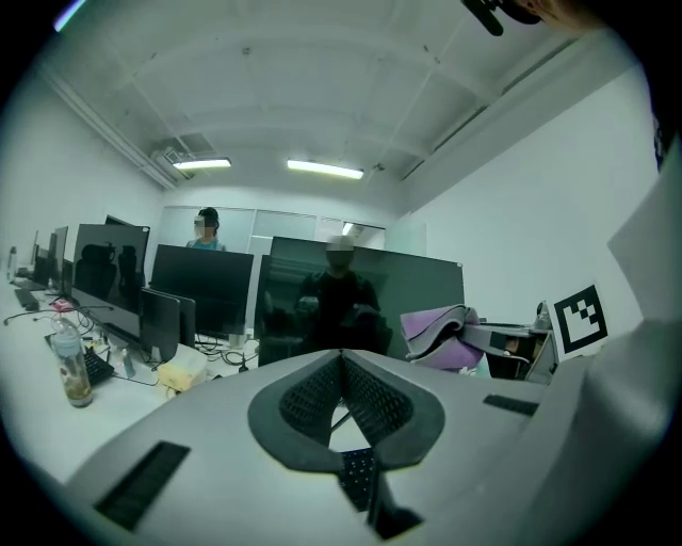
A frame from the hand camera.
How far away does point x=398, y=224 sit from the point where this was shot, in feet?
Answer: 10.3 feet
Tell me how far into the scene point x=290, y=229 sits, measured from the camera. Use feet.
Answer: 10.1 feet
Is point x=393, y=224 or point x=420, y=219 the nearer one?
Answer: point x=420, y=219
Where along the depth axis is point x=429, y=253, counting from the camera, in feet?
Answer: 7.7 feet
Which one's nearer, point x=302, y=312 or point x=416, y=212?
Answer: point x=302, y=312
